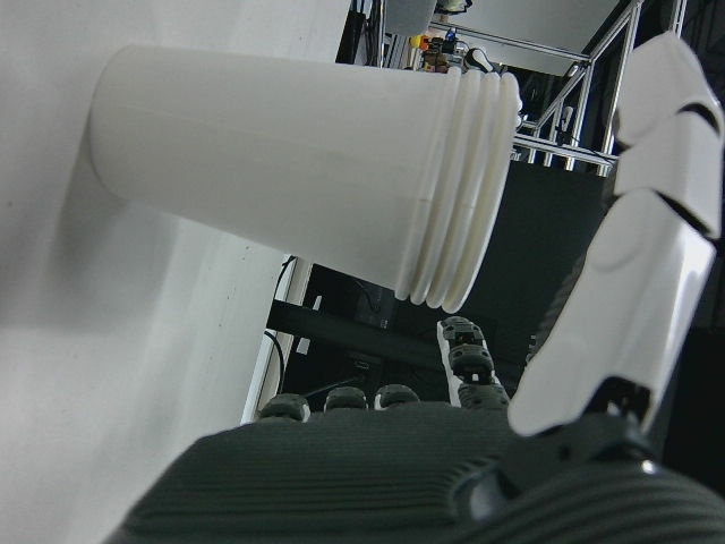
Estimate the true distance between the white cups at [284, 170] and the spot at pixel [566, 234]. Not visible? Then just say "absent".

About 0.560 m, straight-line.

